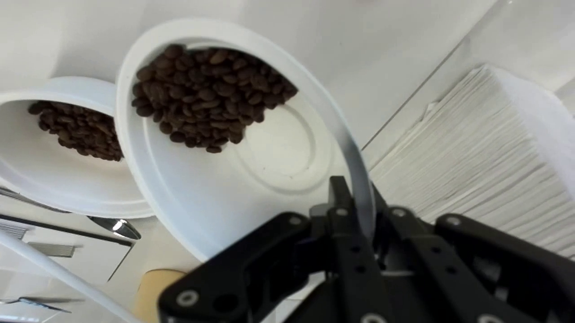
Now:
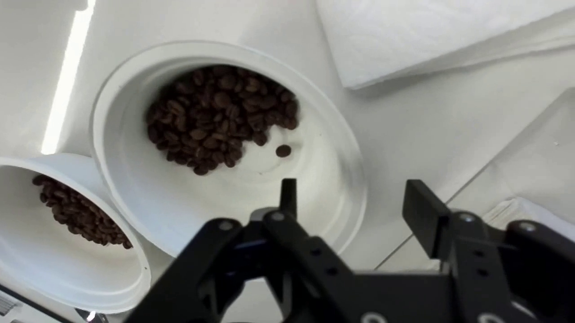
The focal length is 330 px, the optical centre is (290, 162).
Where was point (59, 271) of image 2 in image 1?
[82, 190]
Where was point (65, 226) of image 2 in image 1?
[74, 149]
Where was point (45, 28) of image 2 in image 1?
out of view
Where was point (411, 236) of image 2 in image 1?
[399, 107]
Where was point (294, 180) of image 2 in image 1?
moved
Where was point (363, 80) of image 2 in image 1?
out of view
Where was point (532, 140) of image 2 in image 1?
[504, 13]
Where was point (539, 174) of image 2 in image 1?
[505, 42]
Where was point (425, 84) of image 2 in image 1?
out of view
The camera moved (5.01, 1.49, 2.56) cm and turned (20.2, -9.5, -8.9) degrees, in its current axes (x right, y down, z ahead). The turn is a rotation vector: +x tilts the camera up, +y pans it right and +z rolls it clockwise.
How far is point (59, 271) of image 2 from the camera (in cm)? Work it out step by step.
In image 1: (82, 190)
Lens distortion: small
Without the rotation = (82, 190) rotated by (-20.2, 9.5, 8.9) degrees = (129, 278)
Disparity in x = 129 - 59 = 70 px
Pixels from centre = 129 - 290 = -161 px
Depth = (focal length * move right - pixels from centre * move ahead) / disparity = (330 * 5.01 - (-161) * 2.56) / 70 = (1653.3 - (-412.16)) / 70 = 2065.46 / 70 = 29.5 cm
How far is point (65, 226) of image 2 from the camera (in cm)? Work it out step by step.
In image 1: (74, 149)
Lens distortion: small
Without the rotation = (74, 149) rotated by (-20.2, 9.5, 8.9) degrees = (136, 236)
Disparity in x = 136 - 65 = 71 px
Pixels from centre = 136 - 290 = -154 px
Depth = (focal length * move right - pixels from centre * move ahead) / disparity = (330 * 5.01 - (-154) * 2.56) / 71 = (1653.3 - (-394.24)) / 71 = 2047.54 / 71 = 28.8 cm
